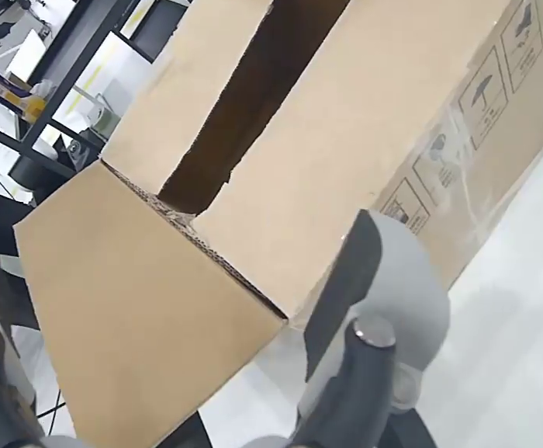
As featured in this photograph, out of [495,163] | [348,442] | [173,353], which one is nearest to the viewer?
[348,442]

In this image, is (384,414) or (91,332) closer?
(384,414)

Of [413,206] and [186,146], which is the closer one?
[413,206]

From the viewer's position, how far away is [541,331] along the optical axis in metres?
0.280

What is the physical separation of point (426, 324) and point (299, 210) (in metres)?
0.133

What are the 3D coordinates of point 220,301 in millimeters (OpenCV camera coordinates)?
(-28, 44, 205)

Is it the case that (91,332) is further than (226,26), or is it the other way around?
(226,26)

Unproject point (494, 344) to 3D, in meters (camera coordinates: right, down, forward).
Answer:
(0.148, 0.082, 0.291)

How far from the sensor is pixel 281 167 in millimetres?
234

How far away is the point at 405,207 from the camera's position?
215 mm

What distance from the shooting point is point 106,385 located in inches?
7.47

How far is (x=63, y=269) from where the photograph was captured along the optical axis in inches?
10.28

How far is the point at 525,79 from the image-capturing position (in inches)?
9.33

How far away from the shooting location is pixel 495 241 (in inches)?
12.30

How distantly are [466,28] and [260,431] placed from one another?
0.342 metres

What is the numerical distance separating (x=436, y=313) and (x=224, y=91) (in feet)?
0.853

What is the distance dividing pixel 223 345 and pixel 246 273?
4.3cm

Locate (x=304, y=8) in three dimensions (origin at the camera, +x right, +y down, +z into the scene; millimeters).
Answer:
(32, -200, 354)

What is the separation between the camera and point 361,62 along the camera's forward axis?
0.231 m

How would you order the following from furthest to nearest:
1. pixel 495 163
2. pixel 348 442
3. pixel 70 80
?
pixel 70 80, pixel 495 163, pixel 348 442

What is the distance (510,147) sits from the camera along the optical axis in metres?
0.266

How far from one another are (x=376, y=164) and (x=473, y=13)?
90 millimetres

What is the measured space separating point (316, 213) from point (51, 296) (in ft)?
0.629
